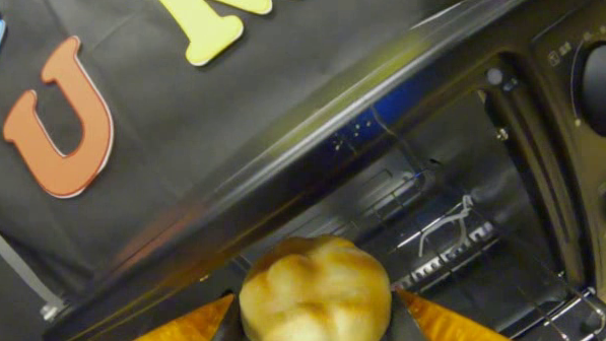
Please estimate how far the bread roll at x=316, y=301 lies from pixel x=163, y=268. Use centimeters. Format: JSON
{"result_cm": 6}

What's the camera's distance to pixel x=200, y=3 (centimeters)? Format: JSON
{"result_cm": 50}

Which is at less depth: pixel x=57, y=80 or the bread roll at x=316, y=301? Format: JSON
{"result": "bread roll at x=316, y=301"}

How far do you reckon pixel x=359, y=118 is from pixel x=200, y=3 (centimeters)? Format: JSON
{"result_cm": 57}

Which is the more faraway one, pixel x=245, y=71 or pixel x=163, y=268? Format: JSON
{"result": "pixel x=245, y=71"}

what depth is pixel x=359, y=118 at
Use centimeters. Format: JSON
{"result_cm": 7}

